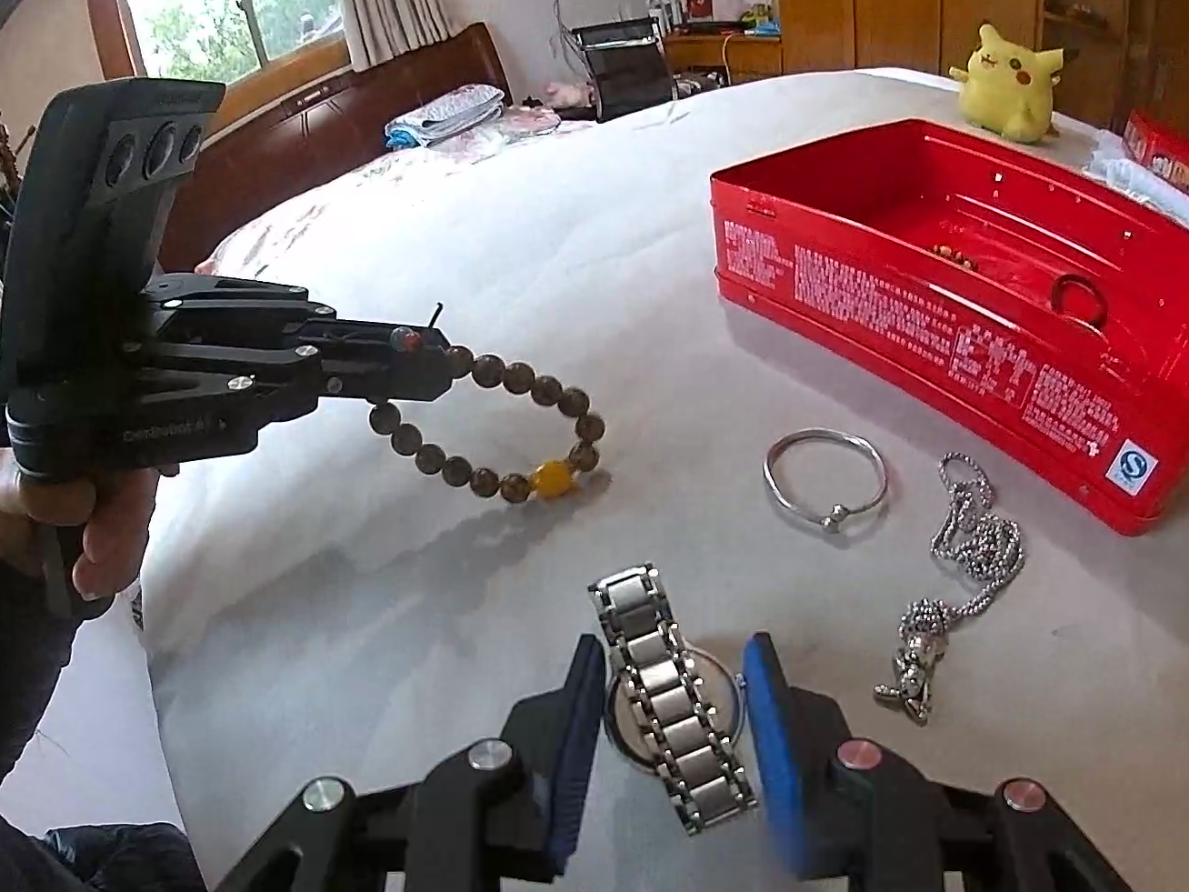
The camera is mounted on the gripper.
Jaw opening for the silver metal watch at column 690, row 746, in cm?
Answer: 1.5cm.
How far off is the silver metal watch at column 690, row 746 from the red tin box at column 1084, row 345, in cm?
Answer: 17.3cm.
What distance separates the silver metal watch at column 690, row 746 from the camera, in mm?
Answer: 101mm.
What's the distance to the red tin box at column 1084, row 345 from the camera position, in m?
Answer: 0.143m.
